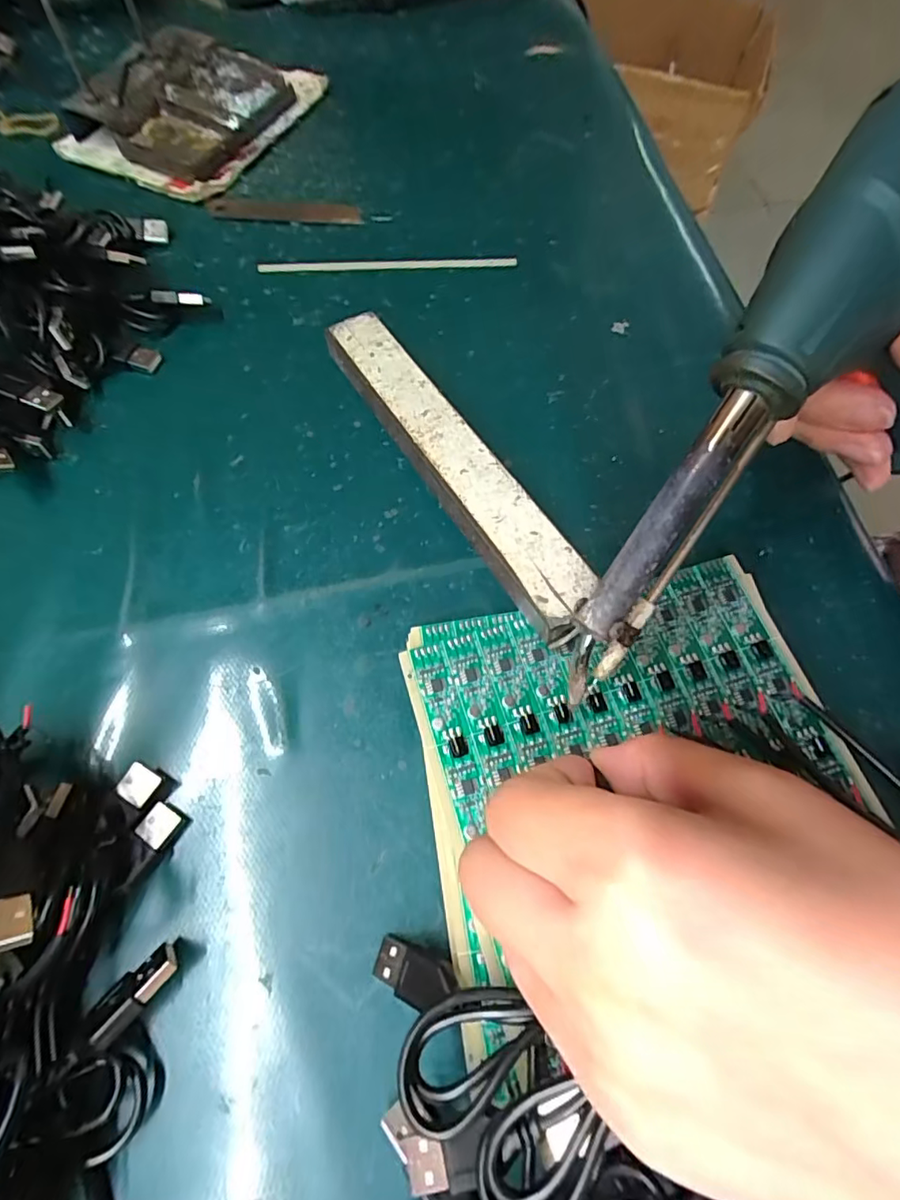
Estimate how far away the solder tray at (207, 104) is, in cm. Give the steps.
Endpoints: (54, 148), (328, 80)
Real span ~ 18.6 cm
Apparent span = sqrt((328 - 54)**2 + (148 - 80)**2) = 282 px
Focal length ~ 540 px
Distance from the camera = focal length * real span / apparent span = 540 * 18.6 / 282 = 35.6 cm
